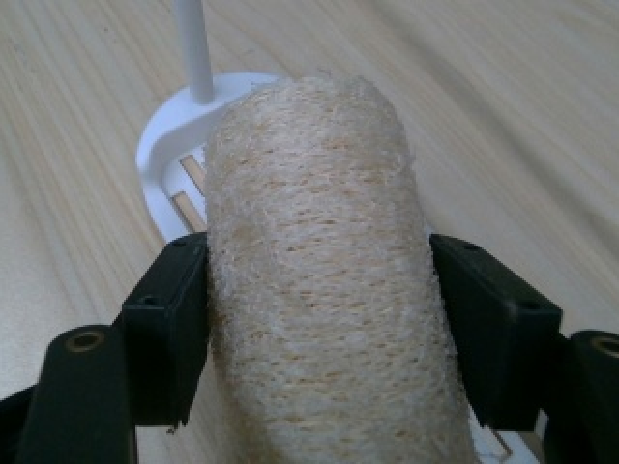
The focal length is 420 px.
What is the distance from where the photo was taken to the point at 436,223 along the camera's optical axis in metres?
0.15

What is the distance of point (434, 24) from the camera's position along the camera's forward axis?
0.614 ft

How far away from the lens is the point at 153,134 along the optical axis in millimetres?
129

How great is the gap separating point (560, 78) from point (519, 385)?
0.16 meters

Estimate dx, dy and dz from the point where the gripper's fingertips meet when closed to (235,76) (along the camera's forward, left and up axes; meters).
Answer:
(0.029, 0.026, 0.060)

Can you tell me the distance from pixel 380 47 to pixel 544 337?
14.5 centimetres

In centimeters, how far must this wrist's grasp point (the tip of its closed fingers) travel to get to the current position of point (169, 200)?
5.3

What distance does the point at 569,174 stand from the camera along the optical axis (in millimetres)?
164

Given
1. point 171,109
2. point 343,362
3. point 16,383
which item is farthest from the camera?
point 171,109

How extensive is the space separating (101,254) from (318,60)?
4.39 inches

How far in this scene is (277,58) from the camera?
0.17 meters

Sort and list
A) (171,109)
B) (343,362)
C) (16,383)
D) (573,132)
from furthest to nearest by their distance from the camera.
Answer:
1. (573,132)
2. (171,109)
3. (16,383)
4. (343,362)

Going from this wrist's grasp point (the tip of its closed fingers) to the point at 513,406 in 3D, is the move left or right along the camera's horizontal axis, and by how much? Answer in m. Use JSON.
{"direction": "right", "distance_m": 0.032}

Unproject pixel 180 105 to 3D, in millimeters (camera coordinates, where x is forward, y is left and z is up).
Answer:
(134, 42, 41)

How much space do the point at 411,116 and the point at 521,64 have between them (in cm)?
5.9

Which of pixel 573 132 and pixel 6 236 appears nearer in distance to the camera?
pixel 6 236

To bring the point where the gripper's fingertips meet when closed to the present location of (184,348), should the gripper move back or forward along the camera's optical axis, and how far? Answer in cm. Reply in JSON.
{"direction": "back", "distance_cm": 4.2}

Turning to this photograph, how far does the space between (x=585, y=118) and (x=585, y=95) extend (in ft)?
0.04

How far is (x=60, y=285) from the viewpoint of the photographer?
122mm

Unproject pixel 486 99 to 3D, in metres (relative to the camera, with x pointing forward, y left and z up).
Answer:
(0.174, -0.071, 0.053)

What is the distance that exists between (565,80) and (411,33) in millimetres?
67

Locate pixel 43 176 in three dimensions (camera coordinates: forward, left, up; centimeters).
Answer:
(13.5, 9.0, 1.9)

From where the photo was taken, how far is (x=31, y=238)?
12.7cm

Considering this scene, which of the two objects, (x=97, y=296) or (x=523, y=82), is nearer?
(x=97, y=296)

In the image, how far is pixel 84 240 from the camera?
129mm

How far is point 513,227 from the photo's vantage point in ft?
0.50

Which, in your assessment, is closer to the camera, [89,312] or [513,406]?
[513,406]
